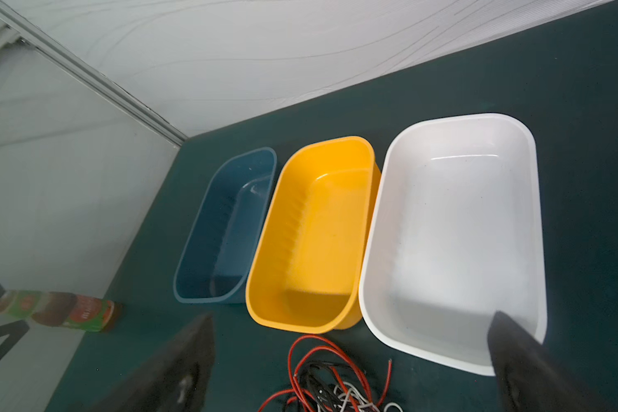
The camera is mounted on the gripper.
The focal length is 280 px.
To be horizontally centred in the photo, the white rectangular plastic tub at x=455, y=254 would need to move left.
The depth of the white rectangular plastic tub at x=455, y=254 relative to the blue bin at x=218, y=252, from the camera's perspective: closer.
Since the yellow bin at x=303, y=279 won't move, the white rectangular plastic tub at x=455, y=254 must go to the left in the image to meet it.
